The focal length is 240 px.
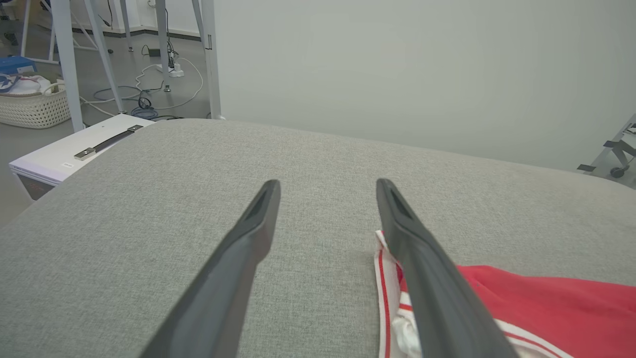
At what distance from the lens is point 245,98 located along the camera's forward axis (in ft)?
2.23

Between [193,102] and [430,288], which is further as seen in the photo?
[193,102]

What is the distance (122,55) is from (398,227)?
259.2cm

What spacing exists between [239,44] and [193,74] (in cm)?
142.0

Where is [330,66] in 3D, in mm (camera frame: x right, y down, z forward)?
(33, -264, 617)

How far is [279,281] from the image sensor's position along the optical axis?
20.6cm

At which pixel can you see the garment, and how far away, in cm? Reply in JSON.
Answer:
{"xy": [546, 303], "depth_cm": 21.8}

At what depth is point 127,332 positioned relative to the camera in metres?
0.16

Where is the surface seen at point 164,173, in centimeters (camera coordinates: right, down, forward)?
(-19.2, 0.4, 30.0)

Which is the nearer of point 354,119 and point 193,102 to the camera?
point 354,119

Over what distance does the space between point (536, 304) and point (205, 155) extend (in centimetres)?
41.3

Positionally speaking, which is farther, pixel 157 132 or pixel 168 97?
pixel 168 97

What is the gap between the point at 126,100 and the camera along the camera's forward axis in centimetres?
127.7

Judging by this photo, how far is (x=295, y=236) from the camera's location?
24.3cm

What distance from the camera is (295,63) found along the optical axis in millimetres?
618

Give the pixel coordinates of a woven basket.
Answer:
(30, 107)

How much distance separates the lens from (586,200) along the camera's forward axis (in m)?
0.39

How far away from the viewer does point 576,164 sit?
743mm

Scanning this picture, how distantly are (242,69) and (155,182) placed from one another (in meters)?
0.45
